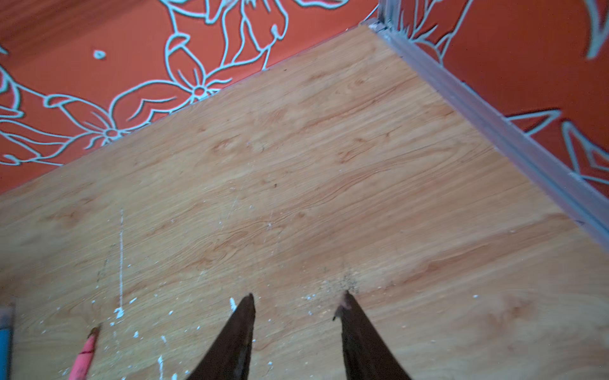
Of point (x=475, y=97) and point (x=529, y=363), which sits deeper in the scene?
[A] point (x=475, y=97) [B] point (x=529, y=363)
-> A
How do point (x=103, y=284) and point (x=100, y=217) compare, which is closer to the camera?
[A] point (x=100, y=217) [B] point (x=103, y=284)
-> B
Point (x=100, y=217) from point (x=397, y=58), distance?
[A] 27.5 cm [B] 40.8 cm [C] 60.6 cm
-> C
